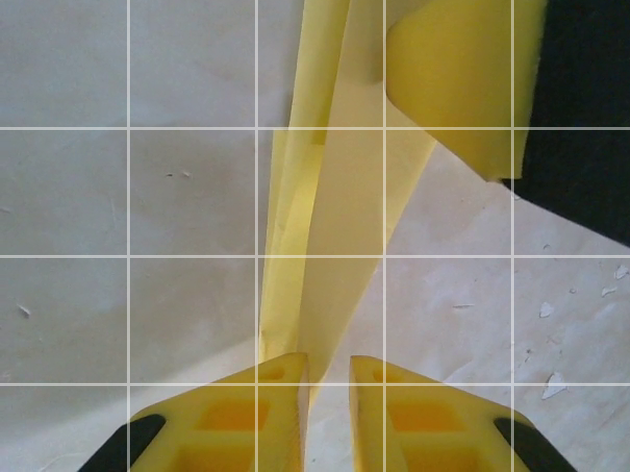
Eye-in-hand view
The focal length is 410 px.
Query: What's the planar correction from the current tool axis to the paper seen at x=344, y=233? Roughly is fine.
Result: The end effector points straight at the paper seen at x=344, y=233 after shifting 0cm to the right and 2cm up.
